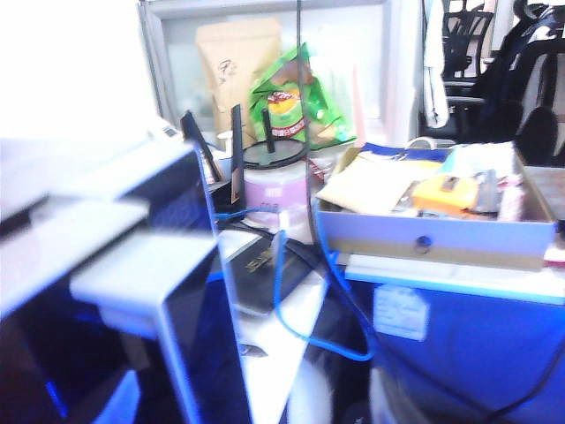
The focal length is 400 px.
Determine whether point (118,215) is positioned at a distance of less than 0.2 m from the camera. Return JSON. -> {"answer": true}
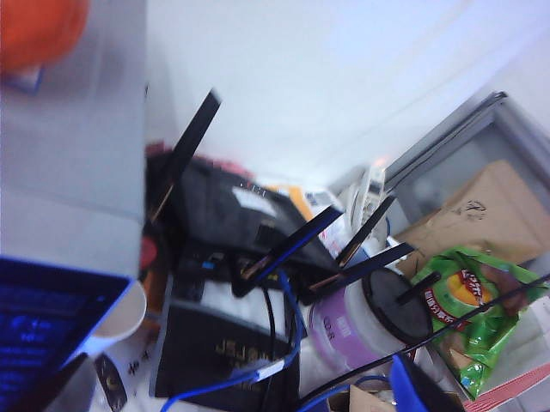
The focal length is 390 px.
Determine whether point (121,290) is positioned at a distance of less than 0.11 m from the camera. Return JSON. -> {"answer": false}
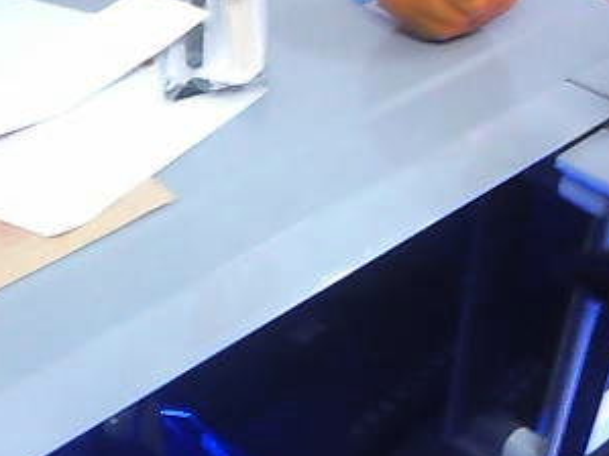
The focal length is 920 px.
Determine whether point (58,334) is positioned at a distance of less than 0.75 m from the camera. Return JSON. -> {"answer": true}
